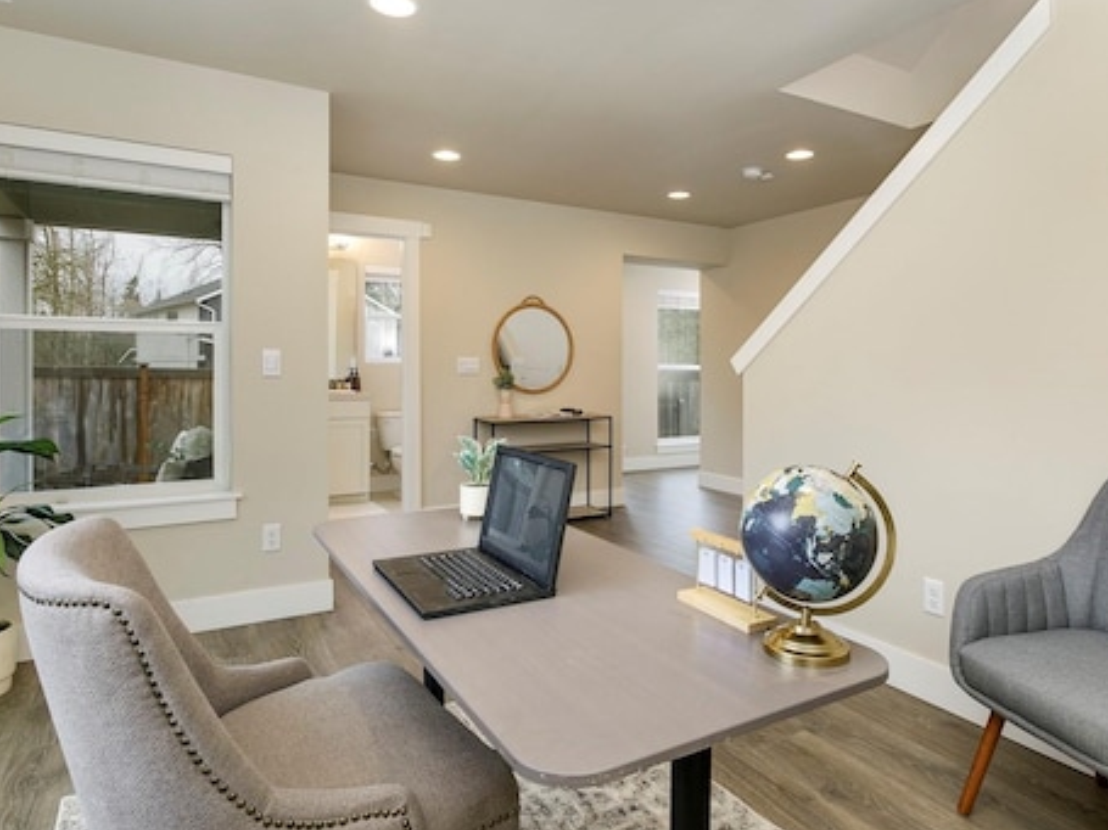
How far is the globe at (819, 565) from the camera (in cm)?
116.7
